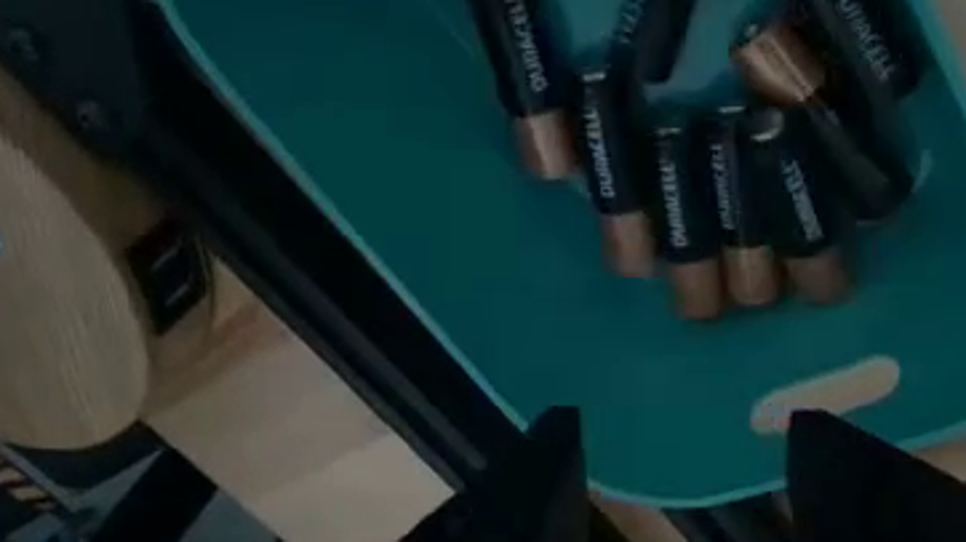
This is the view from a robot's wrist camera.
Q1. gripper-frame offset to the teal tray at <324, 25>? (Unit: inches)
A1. left 2.5, up 1.9, forward 2.8

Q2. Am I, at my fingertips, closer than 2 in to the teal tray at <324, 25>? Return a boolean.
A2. False

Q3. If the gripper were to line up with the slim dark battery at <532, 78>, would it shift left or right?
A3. left

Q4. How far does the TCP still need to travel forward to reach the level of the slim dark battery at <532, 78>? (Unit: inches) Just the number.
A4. 3.7

